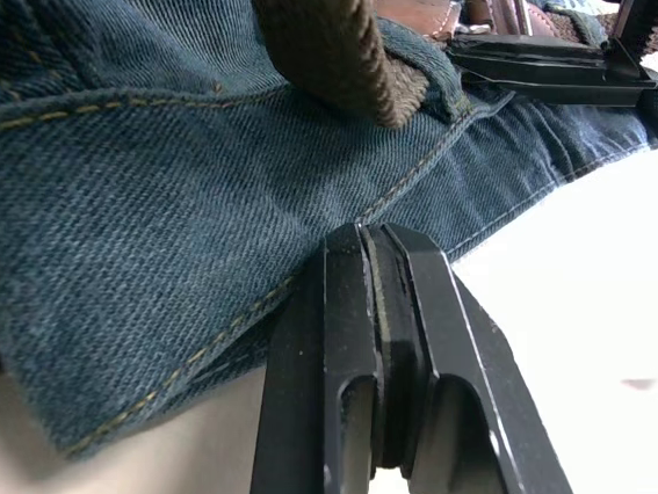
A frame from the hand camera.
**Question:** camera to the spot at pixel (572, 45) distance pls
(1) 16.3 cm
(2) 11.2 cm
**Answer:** (1) 16.3 cm

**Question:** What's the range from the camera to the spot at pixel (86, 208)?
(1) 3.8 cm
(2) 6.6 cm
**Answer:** (2) 6.6 cm

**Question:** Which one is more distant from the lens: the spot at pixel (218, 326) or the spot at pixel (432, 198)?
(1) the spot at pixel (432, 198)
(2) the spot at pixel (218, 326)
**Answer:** (1) the spot at pixel (432, 198)

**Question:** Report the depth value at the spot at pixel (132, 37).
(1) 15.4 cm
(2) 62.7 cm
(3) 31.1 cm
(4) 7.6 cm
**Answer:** (4) 7.6 cm

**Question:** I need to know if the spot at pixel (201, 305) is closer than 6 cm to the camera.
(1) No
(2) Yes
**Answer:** (1) No

